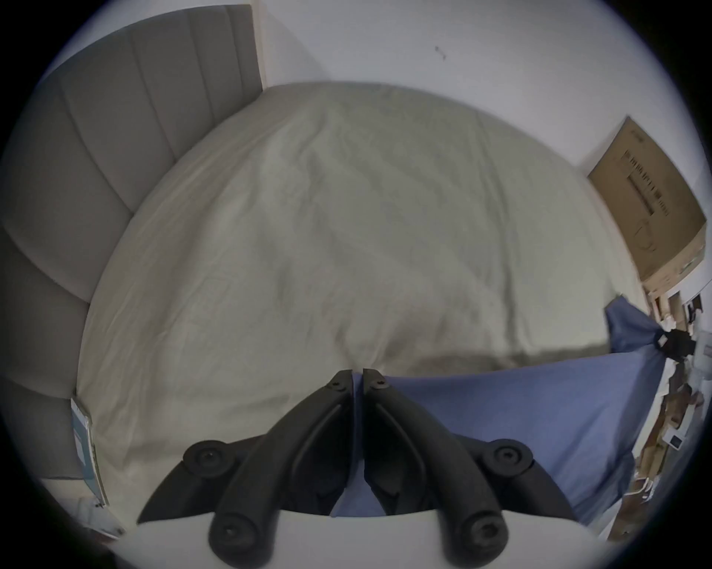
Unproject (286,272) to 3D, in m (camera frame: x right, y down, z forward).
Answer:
(-0.060, -0.011, 0.175)

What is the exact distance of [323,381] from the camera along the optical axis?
142 millimetres

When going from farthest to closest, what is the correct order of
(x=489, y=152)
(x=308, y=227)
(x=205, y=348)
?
(x=489, y=152) → (x=308, y=227) → (x=205, y=348)

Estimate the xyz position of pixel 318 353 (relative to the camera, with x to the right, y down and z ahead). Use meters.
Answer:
(-0.028, 0.051, 0.151)

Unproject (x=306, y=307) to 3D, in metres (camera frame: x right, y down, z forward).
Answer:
(-0.040, 0.018, 0.164)

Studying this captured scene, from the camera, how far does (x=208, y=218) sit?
0.649ft

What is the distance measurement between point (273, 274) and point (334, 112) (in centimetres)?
37.0

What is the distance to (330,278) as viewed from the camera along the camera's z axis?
0.176m

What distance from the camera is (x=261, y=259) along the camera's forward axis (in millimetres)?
179

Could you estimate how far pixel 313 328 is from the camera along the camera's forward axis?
15.8cm

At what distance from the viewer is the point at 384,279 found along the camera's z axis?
0.588 ft

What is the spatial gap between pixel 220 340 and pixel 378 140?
33.5cm

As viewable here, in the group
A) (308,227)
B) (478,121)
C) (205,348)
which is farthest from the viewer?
(478,121)

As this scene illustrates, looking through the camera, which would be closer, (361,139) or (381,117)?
(361,139)

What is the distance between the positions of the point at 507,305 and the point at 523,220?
156 millimetres

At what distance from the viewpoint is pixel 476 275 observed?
0.619ft

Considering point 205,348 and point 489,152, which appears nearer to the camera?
point 205,348

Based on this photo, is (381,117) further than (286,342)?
Yes

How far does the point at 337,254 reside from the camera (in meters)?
0.186

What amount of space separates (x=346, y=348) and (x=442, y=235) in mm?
149

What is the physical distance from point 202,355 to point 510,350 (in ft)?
0.900

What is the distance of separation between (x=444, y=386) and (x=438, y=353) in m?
0.027

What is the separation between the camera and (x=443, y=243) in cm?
20.1
